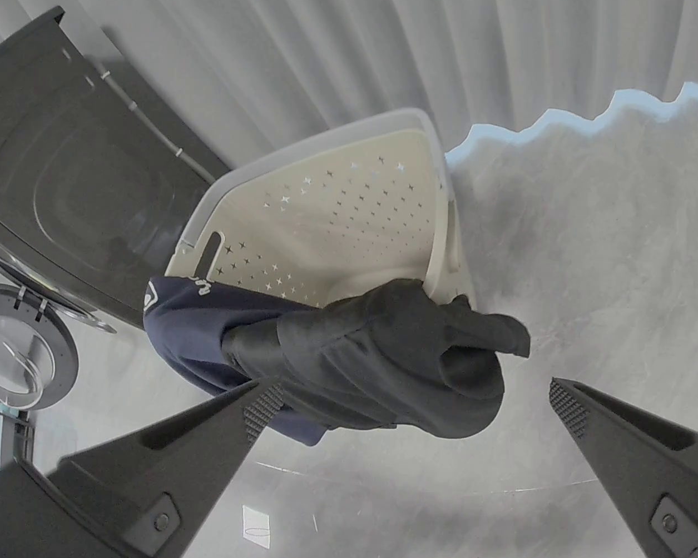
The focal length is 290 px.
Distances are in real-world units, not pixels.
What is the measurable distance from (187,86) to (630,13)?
108.1cm

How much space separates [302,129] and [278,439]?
758mm

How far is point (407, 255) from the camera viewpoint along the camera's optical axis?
0.557 m

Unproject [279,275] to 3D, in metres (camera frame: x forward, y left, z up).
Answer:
(0.559, 0.133, 0.005)

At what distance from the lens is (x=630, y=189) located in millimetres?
404

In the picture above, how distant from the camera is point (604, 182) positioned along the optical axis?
443mm

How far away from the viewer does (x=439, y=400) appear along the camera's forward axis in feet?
0.693

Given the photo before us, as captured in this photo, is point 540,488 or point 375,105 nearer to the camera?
point 540,488

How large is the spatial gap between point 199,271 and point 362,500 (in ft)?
1.525

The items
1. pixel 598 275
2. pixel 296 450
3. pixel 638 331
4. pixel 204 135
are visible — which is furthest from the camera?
pixel 204 135

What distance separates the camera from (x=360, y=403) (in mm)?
303

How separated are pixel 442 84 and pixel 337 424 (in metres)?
0.671

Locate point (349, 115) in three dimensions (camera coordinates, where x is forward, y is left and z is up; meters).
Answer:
(0.655, 0.012, 0.404)

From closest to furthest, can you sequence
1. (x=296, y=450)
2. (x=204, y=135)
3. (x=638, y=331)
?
(x=638, y=331), (x=296, y=450), (x=204, y=135)

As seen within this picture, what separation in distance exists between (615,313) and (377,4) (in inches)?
28.72

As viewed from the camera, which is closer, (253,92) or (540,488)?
(540,488)

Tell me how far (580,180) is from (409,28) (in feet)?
1.603

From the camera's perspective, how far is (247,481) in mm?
587

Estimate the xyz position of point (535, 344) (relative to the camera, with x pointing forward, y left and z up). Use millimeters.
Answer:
(416, -302, -119)

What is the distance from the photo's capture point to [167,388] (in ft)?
2.867

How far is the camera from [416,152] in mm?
328

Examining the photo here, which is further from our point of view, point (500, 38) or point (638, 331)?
point (500, 38)

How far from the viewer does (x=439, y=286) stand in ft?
0.586
